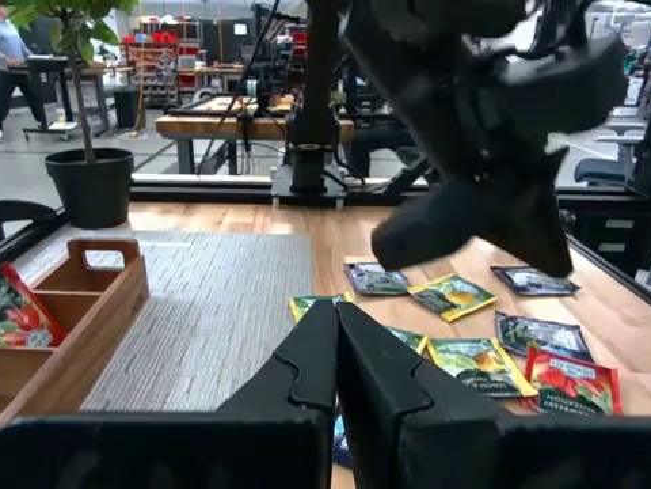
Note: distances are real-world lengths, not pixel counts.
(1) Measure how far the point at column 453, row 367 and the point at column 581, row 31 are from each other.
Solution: roughly 0.250 meters
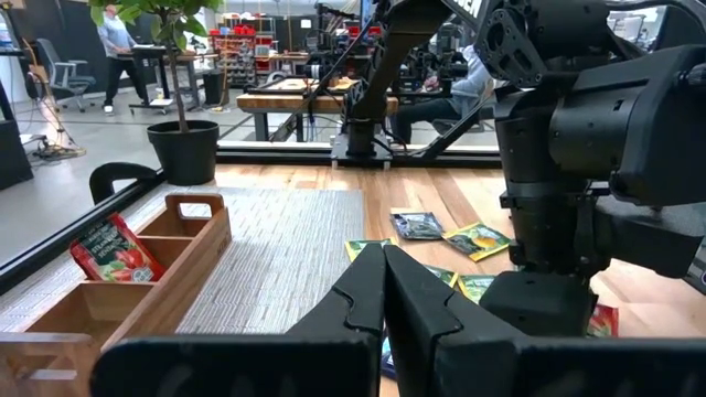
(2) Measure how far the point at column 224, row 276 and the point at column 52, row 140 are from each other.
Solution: roughly 4.337 meters
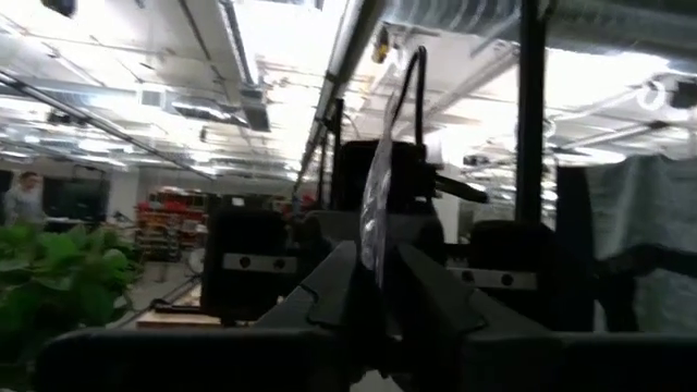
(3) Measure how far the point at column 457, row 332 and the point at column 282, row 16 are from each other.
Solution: roughly 3.318 meters
